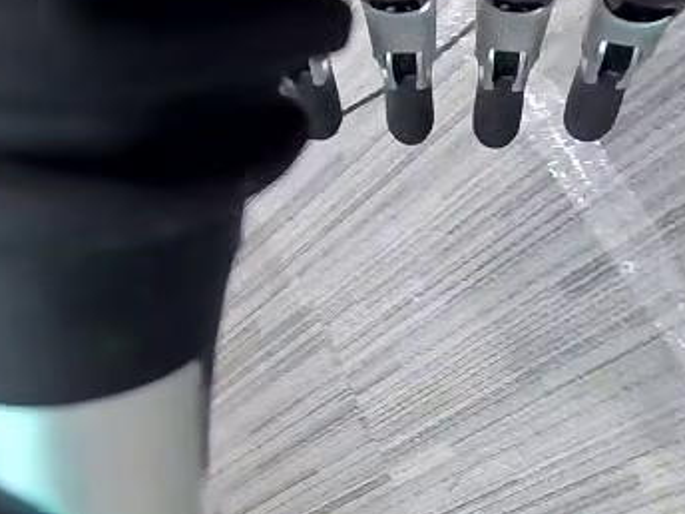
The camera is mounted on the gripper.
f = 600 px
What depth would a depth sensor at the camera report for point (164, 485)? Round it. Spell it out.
Eight centimetres.
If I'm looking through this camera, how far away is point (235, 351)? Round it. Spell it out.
Ninety-five centimetres.
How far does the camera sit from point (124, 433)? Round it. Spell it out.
Seven centimetres.
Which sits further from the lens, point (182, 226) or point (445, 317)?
Point (445, 317).
